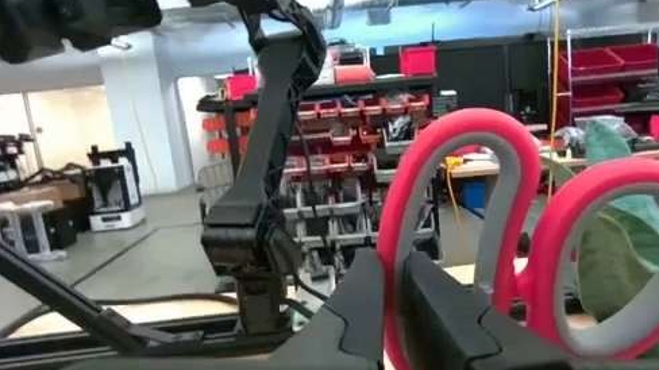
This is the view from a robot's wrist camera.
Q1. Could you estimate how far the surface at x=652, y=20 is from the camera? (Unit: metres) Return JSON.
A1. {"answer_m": 4.50}

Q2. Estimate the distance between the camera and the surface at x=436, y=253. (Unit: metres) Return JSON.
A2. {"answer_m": 2.09}

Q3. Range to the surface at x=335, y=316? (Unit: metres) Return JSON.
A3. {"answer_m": 0.07}

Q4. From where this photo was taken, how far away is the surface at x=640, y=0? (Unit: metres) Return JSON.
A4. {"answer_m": 4.59}

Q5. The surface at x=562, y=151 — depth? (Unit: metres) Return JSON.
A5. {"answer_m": 2.07}

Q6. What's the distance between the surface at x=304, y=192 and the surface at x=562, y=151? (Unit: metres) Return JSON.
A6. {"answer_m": 1.27}

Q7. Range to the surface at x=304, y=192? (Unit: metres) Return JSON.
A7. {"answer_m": 2.08}

